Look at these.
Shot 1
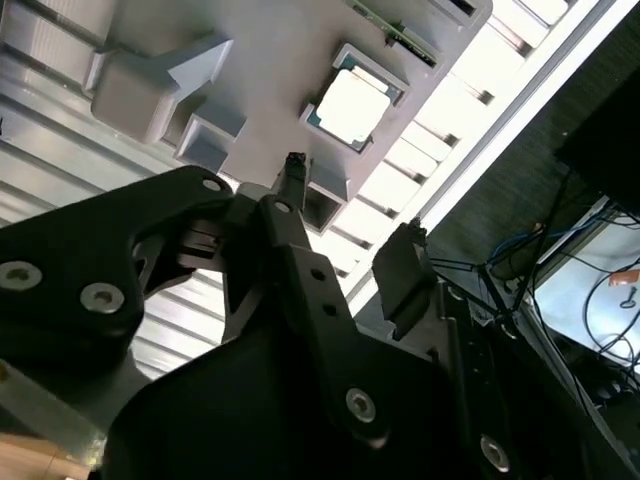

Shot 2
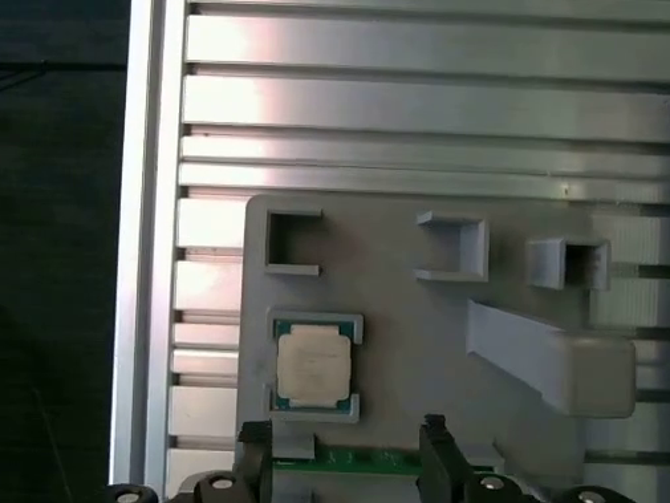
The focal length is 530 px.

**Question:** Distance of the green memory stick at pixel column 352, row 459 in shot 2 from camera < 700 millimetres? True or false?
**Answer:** true

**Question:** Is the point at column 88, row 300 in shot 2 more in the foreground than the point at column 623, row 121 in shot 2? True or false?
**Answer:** false

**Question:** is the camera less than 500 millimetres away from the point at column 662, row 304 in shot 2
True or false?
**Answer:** true

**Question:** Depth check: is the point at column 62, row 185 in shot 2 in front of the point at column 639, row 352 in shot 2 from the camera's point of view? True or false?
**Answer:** false

